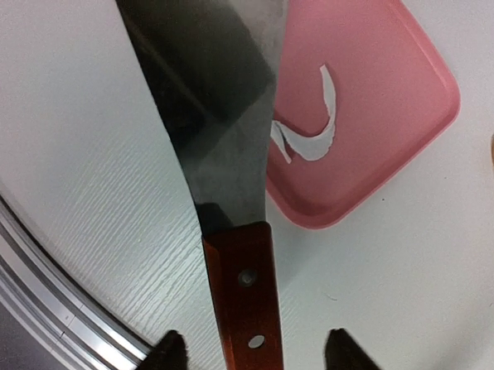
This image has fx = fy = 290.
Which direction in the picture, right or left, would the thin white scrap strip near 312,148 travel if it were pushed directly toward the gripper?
left
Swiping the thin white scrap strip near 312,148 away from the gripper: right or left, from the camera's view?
right
